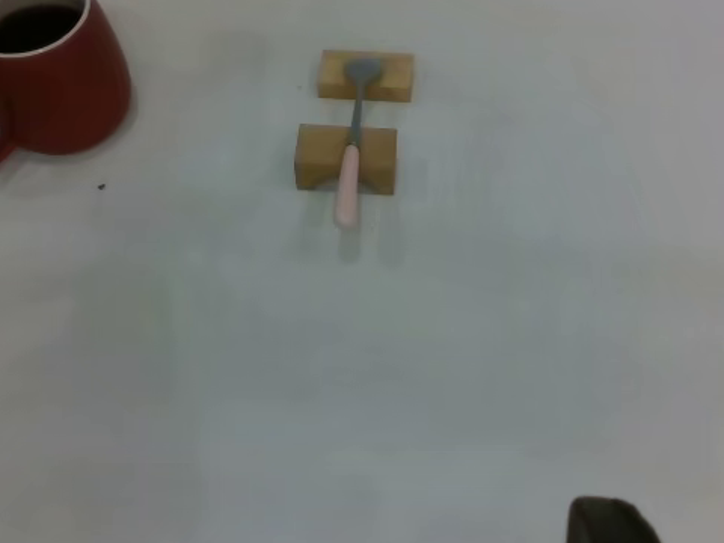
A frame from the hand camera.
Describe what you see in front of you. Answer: A pale, smooth surface fills most of the view and is largely empty. Near the top, a small utensil with a grey metal end and a pink handle rests across two wooden blocks. A red mug holding a dark liquid is partly visible in the top left corner, and a dark shape pokes in at the bottom right edge.
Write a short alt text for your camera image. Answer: A pink-handled utensil rests on two wooden blocks near a red mug on a pale tabletop.
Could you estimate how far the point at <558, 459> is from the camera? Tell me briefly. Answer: 18.8 inches from the camera.
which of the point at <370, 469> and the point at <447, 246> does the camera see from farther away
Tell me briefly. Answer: I think the point at <447, 246>.
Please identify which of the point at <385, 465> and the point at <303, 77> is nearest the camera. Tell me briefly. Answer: Looks like the point at <385, 465>.
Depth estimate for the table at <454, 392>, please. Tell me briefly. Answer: The table at <454, 392> sits about 19.6 inches away.
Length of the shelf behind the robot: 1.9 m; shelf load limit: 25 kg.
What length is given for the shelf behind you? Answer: 1.9 m
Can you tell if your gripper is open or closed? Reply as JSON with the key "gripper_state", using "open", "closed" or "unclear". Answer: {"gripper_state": "unclear"}
